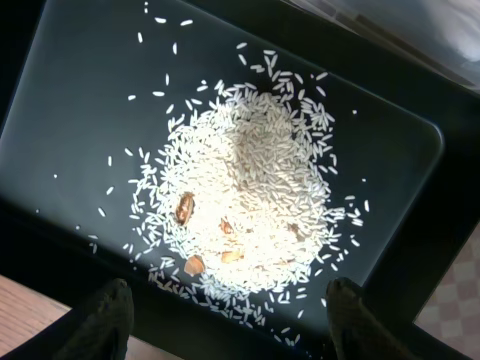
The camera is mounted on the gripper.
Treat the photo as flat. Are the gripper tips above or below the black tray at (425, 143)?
The gripper tips appear below the black tray at (425, 143) in the photo.
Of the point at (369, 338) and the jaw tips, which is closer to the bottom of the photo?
The point at (369, 338) is closer to the bottom edge than the jaw tips.
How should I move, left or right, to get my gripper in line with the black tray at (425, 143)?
Right for the black tray at (425, 143).
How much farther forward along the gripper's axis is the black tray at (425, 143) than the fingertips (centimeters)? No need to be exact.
11 cm.
